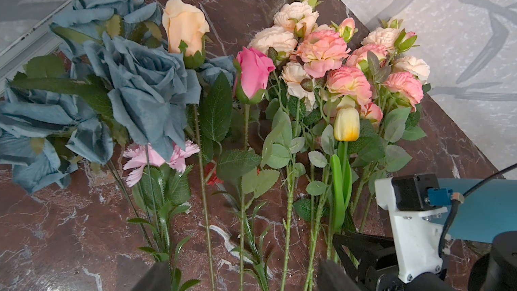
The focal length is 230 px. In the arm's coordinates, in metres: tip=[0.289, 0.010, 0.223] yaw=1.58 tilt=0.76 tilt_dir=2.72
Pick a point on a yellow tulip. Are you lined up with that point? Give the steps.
Yellow tulip: pixel (346, 124)
Where the gripper would land if it went straight down: (182, 221)
Gap right in the picture ~ 0.197 m
Gap up in the picture ~ 0.116 m
Picture right, in the arm's axes = (cos(yaw), sin(yaw)) = (cos(1.58), sin(1.58)) = (-0.009, 1.000)
Picture up, in the arm's axes = (-sin(yaw), cos(yaw)) = (-1.000, -0.009)
Move = gap right * picture right + gap up * picture up = 0.197 * (-0.009, 1.000) + 0.116 * (-1.000, -0.009) = (-0.118, 0.196) m
Goal = tip + move = (0.289, 0.010) + (-0.118, 0.196) = (0.171, 0.206) m
Distance to move = sqrt((-0.118)**2 + 0.196**2) = 0.229 m
Lined up (within 0.02 m)? 0.229 >= 0.02, so no
